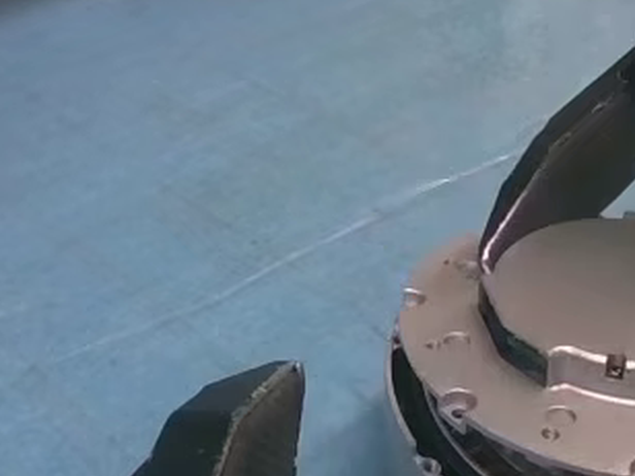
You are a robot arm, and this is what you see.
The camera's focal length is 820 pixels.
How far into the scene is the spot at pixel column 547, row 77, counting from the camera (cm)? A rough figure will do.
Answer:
About 36 centimetres.
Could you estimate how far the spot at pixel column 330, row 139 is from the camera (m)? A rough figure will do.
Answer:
Close to 0.32 metres.
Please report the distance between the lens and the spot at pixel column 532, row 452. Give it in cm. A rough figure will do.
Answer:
The depth is 13 centimetres.
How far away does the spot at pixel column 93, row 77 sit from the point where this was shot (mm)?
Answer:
378 millimetres or so.
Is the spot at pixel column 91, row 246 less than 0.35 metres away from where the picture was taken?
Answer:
yes
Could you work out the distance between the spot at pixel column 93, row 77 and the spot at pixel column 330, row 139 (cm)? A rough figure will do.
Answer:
I'd say 12 centimetres.
